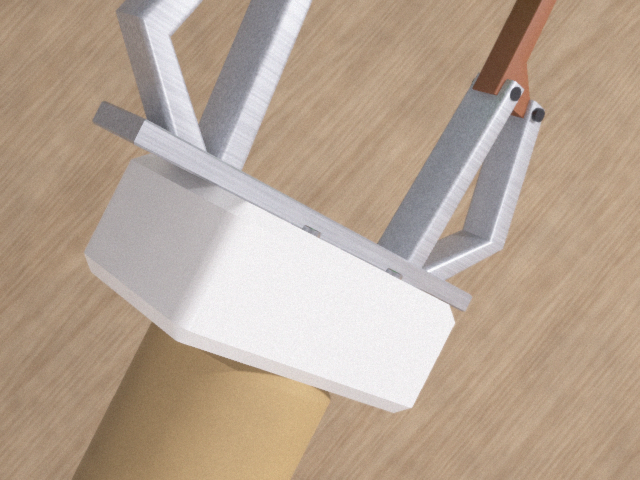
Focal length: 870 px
<question>450 millimeters — is the point at column 272, row 449 closer than that to the camera?</question>
<answer>yes</answer>
<question>Of the point at column 629, row 132 and the point at column 210, row 453, which sits deeper in the scene?</question>
<answer>the point at column 629, row 132</answer>
<question>Guess how far the point at column 255, row 163 is from the lens.</question>
<answer>1175 millimeters</answer>
<question>What's the spatial distance between the point at column 272, row 449 and the point at column 236, row 81?</question>
<answer>92 millimeters</answer>
<question>Tell me the distance between the camera and the point at column 236, row 81.</question>
<answer>209 millimeters</answer>
